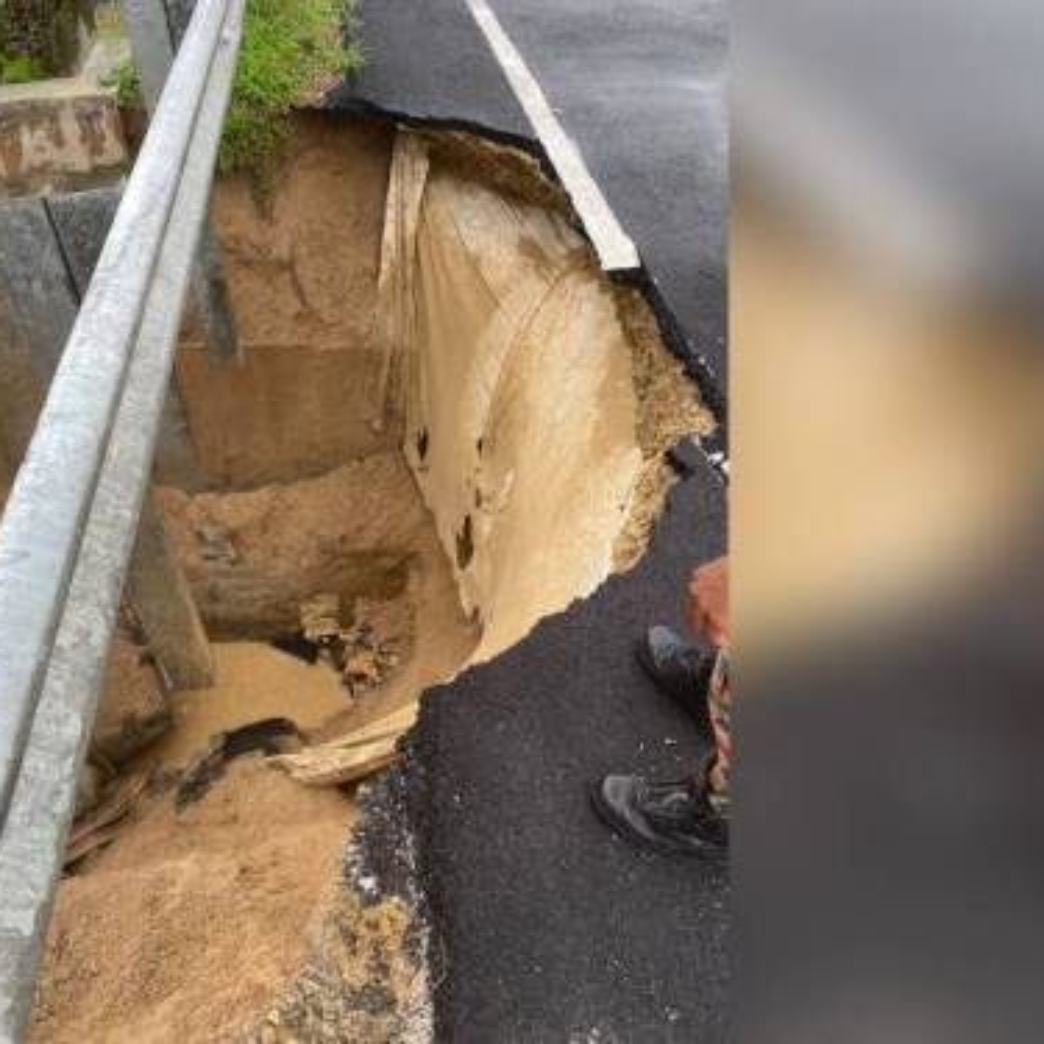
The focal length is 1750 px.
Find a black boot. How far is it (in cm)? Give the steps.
Pixel: (661, 817)
Edge pixels: (591, 792), (728, 839)
Apparent size = sqrt((728 - 591)^2 + (839 - 792)^2) = 145 px
True size ≈ 27.5 cm
Depth = focal length * true size / apparent size = 1750 * 27.5 / 145 = 331.9 cm
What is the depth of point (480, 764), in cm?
349.6
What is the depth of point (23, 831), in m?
2.241
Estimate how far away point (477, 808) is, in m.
3.409
